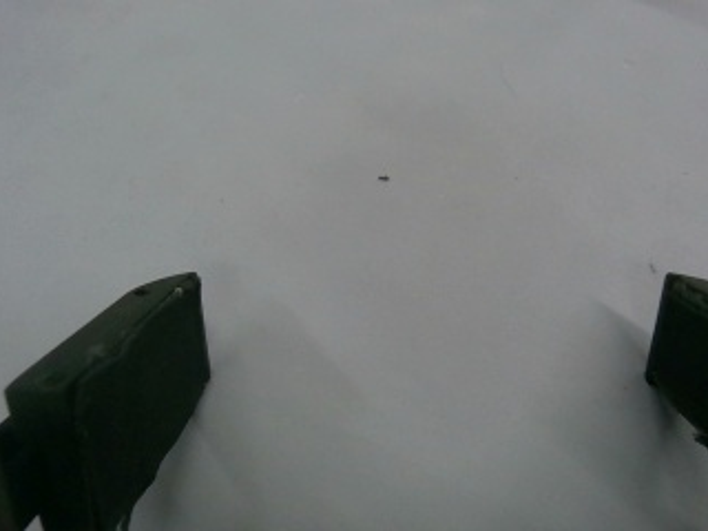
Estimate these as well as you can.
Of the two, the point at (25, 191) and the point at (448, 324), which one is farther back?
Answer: The point at (25, 191) is the farther one.
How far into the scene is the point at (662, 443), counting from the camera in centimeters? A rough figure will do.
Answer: About 9 cm from the camera.
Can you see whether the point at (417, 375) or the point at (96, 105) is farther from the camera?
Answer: The point at (96, 105) lies farther out.
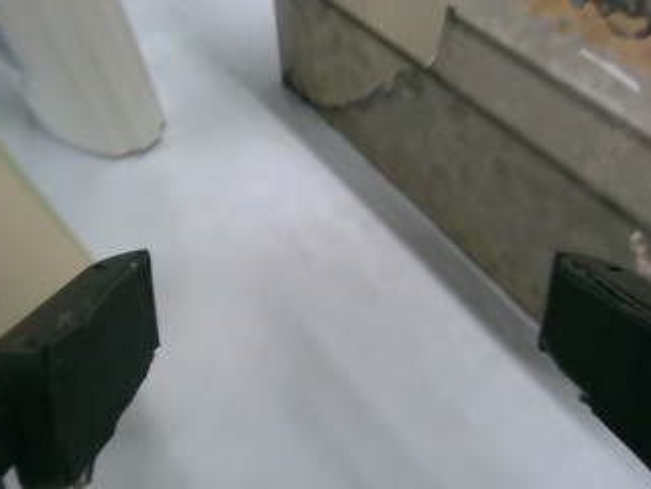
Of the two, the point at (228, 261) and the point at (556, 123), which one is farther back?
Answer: The point at (556, 123) is the farther one.
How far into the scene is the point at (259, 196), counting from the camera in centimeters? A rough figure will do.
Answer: About 24 cm from the camera.
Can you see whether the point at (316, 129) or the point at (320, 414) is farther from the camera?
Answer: The point at (316, 129) lies farther out.
